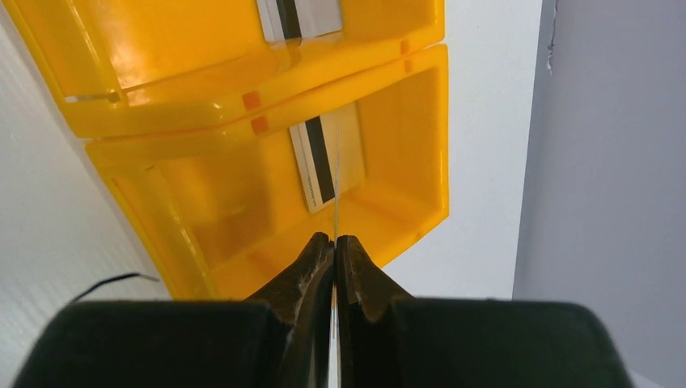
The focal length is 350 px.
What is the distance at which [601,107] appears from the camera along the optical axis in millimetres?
440

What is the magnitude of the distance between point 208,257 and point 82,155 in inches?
3.53

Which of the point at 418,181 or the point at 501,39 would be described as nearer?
the point at 418,181

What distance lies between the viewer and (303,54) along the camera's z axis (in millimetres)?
172

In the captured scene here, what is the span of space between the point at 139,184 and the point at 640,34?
20.00 inches

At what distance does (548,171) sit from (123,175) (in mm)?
559

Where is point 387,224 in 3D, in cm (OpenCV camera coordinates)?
(3.2, 2.2, 23.7)

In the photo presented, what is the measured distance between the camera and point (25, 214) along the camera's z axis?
6.37 inches

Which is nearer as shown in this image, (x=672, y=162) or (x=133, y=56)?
(x=133, y=56)

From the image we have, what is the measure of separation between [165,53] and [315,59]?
0.083 meters

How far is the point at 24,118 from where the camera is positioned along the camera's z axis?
15.1 centimetres

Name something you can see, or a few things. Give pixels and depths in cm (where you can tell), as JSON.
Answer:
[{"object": "orange three-compartment tray", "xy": [243, 105], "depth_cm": 13.2}, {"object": "silvery card", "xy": [311, 14]}, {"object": "thin card", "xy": [336, 186], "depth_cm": 27.2}]

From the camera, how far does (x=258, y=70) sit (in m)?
0.157

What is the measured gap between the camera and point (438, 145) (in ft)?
0.719

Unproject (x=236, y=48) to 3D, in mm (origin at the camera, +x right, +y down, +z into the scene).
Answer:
(-59, -83, 198)

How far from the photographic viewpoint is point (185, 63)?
0.604 feet

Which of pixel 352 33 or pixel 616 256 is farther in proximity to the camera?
pixel 616 256

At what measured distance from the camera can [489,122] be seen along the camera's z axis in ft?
1.334
